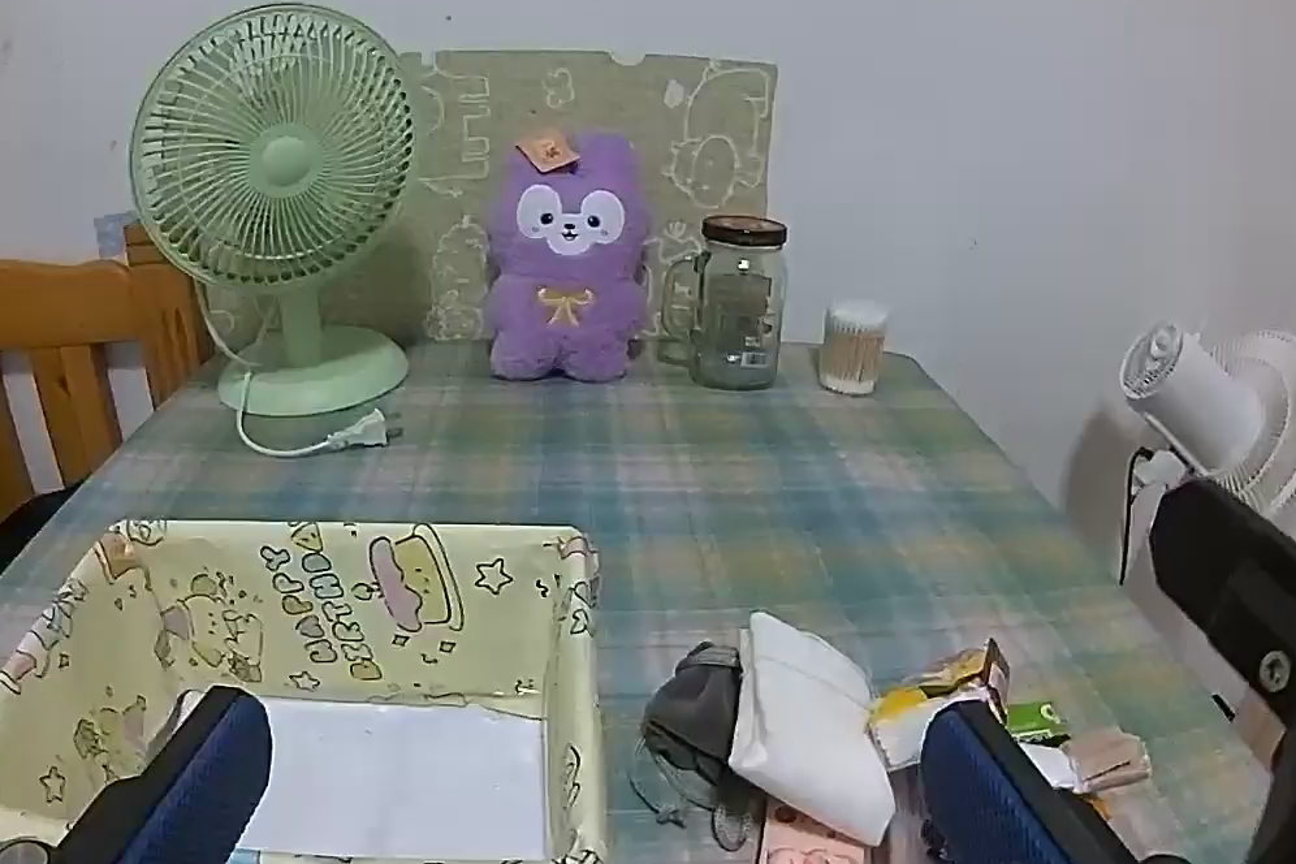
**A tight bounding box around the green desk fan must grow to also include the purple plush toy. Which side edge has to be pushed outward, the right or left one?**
Right.

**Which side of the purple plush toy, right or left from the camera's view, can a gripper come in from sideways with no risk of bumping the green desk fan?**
Right.

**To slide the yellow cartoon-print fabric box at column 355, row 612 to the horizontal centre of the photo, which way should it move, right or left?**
Right.

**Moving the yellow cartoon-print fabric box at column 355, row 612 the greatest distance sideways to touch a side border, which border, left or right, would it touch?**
Right.

